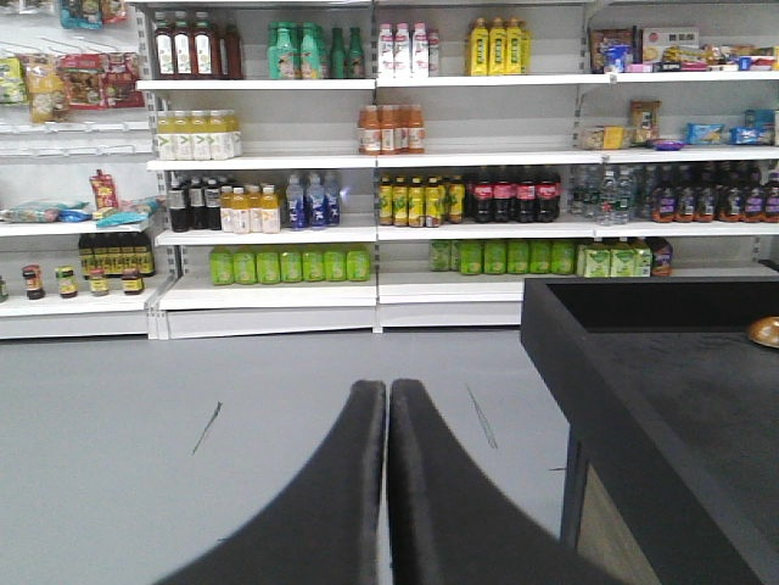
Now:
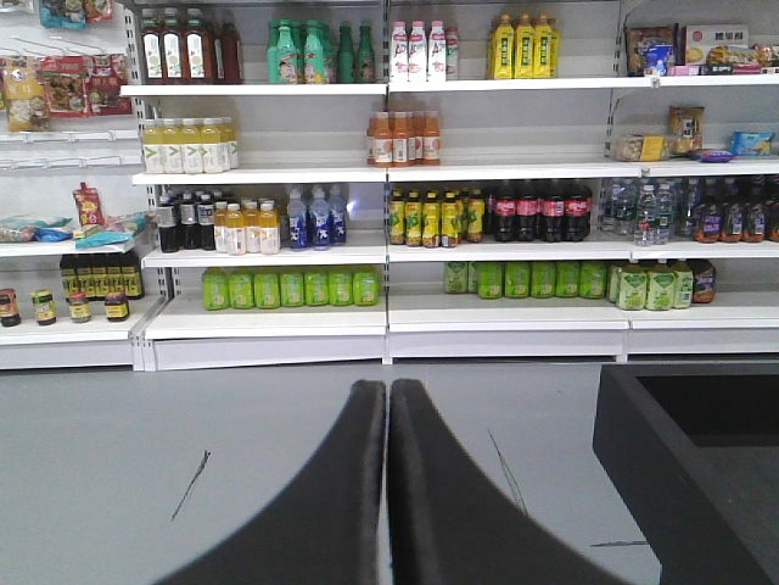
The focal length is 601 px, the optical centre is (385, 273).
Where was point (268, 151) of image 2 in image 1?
[268, 141]
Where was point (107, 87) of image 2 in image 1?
[121, 82]
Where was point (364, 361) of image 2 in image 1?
[356, 330]
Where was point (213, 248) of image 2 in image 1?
[220, 228]
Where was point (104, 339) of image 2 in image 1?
[121, 310]
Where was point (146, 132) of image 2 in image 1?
[159, 122]
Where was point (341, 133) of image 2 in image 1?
[334, 124]
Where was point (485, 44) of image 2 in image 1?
[462, 44]
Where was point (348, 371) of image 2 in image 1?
[342, 339]
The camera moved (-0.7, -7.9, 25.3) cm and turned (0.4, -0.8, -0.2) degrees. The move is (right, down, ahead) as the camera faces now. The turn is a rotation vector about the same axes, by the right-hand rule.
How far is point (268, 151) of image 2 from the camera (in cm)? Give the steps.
Same point in image 1: (268, 141)
Lens distortion: small
Corrected for the turn = (268, 141) rotated by (-0.4, 0.8, 0.2) degrees = (277, 145)
Disparity in x = 277 - 268 = 9 px, too small to triangulate
Depth by eye ~ 242.6 cm
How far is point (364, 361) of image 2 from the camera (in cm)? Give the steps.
Same point in image 1: (356, 330)
Lens distortion: small
Corrected for the turn = (356, 330) rotated by (-0.4, 0.8, 0.2) degrees = (364, 334)
Disparity in y = 334 - 361 = -27 px
Pixels from centre = 334 - 273 = 61 px
Depth = (focal length * move down - pixels from centre * move ahead) / disparity = (601 * (-7.9) - 61 * 25.3) / (-27) = (-4747.9 - 1543.3) / (-27) = -6291.2 / (-27) = 233.0 cm
